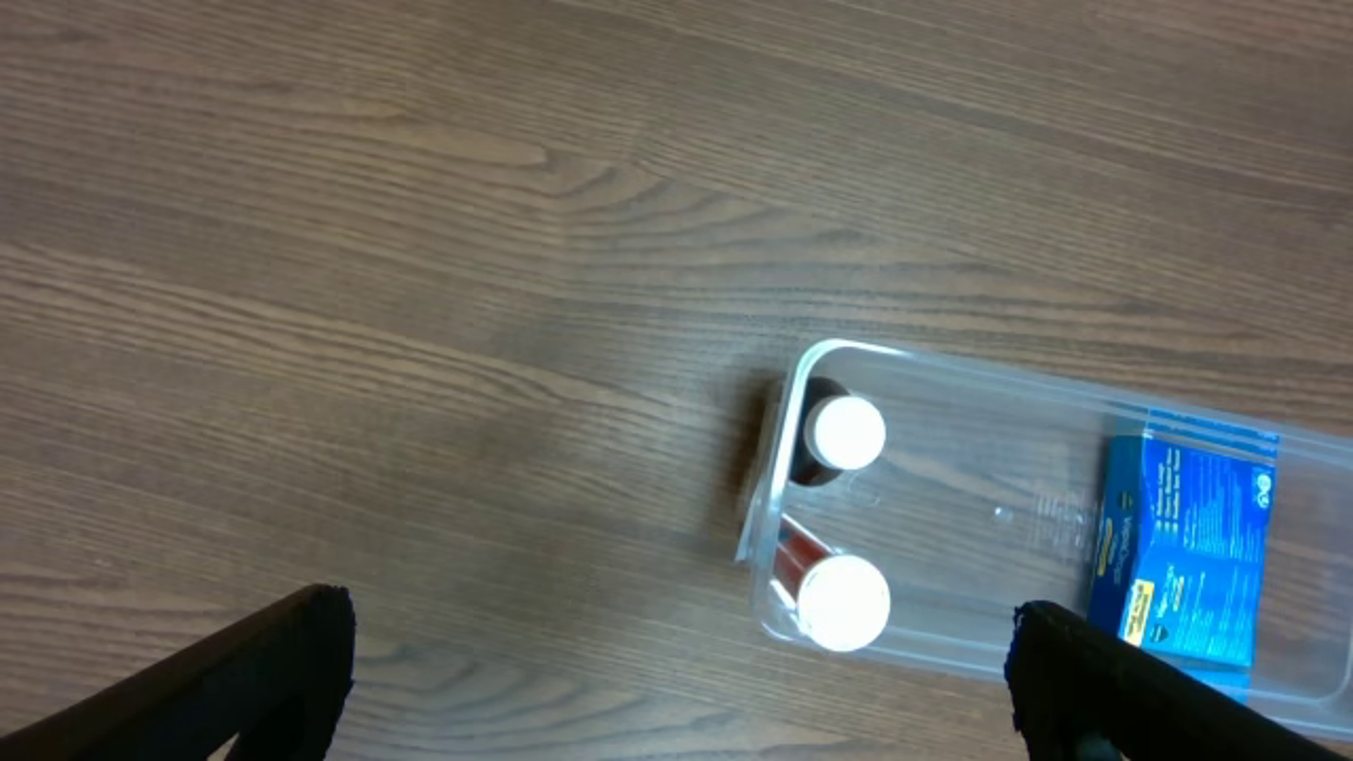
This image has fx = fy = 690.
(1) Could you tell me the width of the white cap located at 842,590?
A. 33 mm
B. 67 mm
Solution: A. 33 mm
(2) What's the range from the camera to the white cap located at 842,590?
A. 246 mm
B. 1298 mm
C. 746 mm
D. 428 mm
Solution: A. 246 mm
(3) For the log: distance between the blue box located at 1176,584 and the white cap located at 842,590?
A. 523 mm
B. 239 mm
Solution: B. 239 mm
